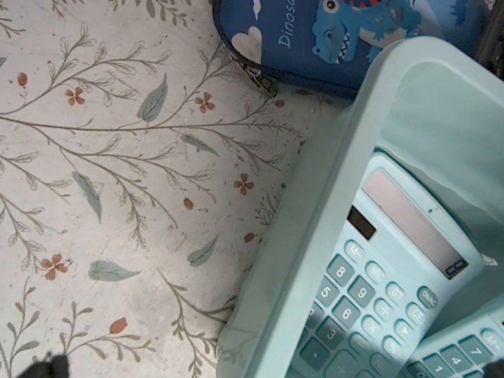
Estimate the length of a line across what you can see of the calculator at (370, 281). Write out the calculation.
Actual span ≈ 14.7 cm
Endpoints: (298, 373), (436, 200)
Apparent span = √((436 - 298)² + (373 - 200)²) = 221 px
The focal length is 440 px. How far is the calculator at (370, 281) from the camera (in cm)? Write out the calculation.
Distance from the camera = focal length × actual span / apparent span = 440 × 14.7 / 221 = 29.3 cm
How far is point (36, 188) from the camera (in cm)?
28.0
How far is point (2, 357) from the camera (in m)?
0.262
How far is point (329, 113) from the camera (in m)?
0.348
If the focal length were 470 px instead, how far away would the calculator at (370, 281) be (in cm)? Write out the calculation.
Distance from the camera = focal length × actual span / apparent span = 470 × 14.7 / 221 = 31.3 cm
